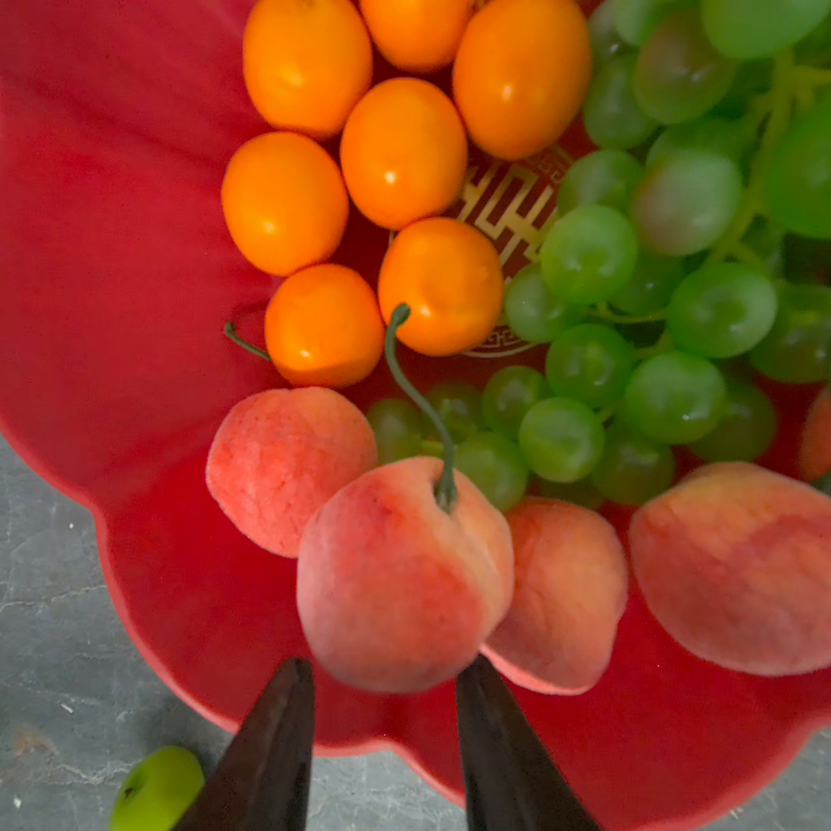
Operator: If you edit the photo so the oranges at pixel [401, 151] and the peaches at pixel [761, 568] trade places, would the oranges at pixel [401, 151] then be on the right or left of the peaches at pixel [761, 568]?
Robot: right
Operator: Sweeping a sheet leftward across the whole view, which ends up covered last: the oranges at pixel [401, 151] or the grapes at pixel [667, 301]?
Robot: the oranges
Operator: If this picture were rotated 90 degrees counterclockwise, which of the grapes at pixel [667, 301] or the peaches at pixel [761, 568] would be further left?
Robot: the grapes
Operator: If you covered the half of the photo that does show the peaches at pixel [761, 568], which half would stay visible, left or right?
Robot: left
